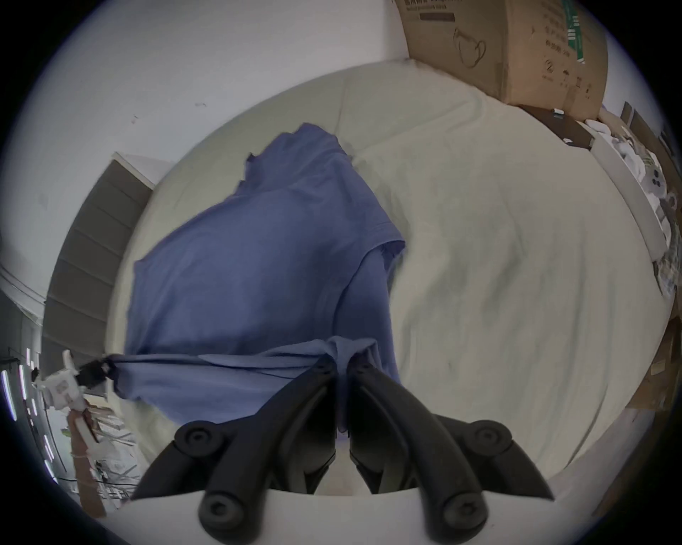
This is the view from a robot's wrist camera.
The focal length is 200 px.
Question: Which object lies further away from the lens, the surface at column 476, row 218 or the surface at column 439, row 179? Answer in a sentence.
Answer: As for the surface at column 476, row 218 and the surface at column 439, row 179, the farther away is the surface at column 439, row 179.

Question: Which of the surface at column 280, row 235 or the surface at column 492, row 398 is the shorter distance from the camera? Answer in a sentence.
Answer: Between the surface at column 280, row 235 and the surface at column 492, row 398, the one closer to the camera is the surface at column 492, row 398.

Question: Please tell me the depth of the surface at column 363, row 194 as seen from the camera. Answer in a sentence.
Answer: The camera's distance to the surface at column 363, row 194 comes out to 21.5 centimeters.

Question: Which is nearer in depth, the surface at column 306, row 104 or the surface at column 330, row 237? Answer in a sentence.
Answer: In the comparison between the surface at column 306, row 104 and the surface at column 330, row 237, the closer to the camera is the surface at column 330, row 237.

